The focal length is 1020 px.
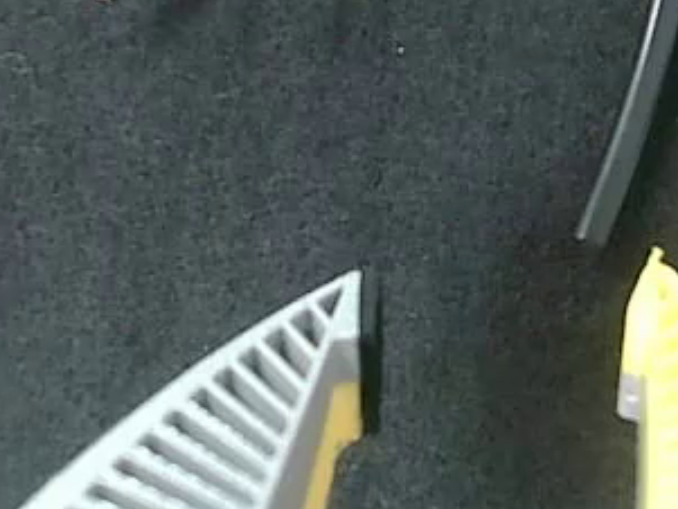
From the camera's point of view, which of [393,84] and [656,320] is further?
[393,84]

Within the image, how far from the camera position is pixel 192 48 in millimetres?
162

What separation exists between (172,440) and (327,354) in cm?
2.0

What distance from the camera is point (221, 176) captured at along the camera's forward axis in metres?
0.161

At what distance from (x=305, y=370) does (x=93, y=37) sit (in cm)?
7.6

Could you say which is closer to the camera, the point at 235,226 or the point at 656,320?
the point at 656,320

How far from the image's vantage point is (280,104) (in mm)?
159

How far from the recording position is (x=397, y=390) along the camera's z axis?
0.515ft

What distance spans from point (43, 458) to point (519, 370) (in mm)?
75

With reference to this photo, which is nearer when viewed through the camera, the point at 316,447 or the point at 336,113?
the point at 316,447

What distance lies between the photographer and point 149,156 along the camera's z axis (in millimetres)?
163

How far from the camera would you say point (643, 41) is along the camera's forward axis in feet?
0.488

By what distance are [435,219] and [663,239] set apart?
1.34 inches

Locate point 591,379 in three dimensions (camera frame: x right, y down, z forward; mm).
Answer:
(37, 18, 152)

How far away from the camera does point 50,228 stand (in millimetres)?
166

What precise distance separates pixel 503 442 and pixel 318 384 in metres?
0.051

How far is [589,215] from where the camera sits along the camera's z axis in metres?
0.150

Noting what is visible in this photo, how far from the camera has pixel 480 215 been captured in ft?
0.506

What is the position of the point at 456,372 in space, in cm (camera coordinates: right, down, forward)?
(1.8, 1.8, 15.5)

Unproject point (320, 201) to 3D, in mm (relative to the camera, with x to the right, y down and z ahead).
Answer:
(-3, -8, 158)

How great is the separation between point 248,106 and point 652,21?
0.208 ft
